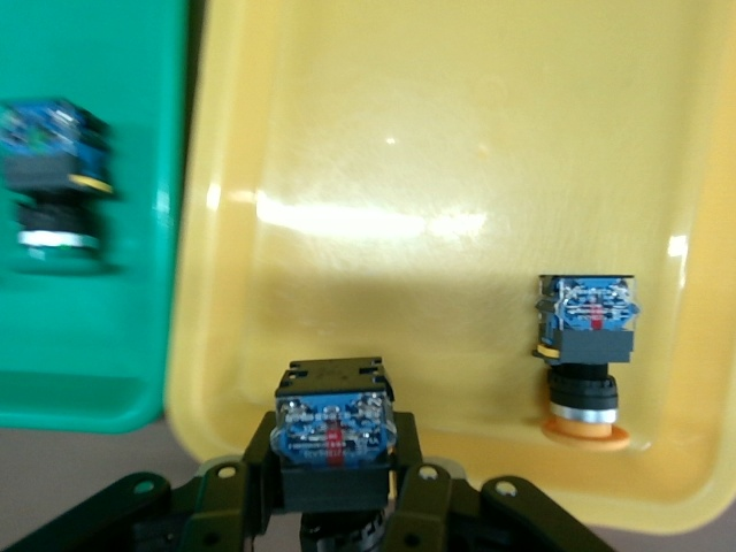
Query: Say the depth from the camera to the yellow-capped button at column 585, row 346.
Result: 19.7 cm
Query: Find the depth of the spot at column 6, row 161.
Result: 20.0 cm
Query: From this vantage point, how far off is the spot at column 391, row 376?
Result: 22.9 cm
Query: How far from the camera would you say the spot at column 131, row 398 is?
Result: 21.7 cm
